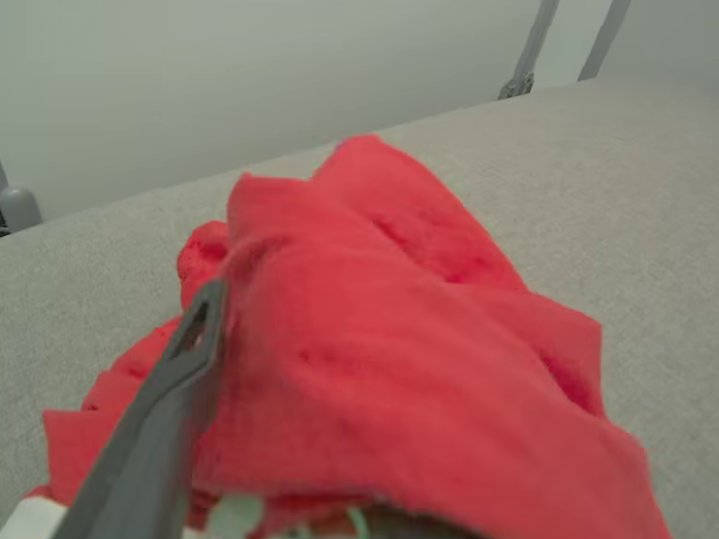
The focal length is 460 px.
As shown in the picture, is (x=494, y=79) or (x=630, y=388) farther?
(x=494, y=79)

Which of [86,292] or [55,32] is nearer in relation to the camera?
[86,292]

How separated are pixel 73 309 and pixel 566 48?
1.12 m

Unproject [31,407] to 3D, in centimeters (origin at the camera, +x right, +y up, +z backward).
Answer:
(-14.8, -6.3, -18.4)

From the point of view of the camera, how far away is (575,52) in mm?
1035

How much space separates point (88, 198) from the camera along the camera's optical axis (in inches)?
22.21

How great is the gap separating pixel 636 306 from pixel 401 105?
70.9cm

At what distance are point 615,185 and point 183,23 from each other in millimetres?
489

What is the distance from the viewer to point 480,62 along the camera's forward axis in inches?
39.95

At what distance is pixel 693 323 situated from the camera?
0.30m

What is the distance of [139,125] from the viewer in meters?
0.56

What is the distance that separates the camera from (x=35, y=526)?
0.12 meters

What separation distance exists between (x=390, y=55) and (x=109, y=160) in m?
0.51

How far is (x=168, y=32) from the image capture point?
0.51m

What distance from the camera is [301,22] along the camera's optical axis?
2.098 feet

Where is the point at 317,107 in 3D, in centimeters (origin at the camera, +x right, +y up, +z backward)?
(-7.1, 27.0, -76.4)
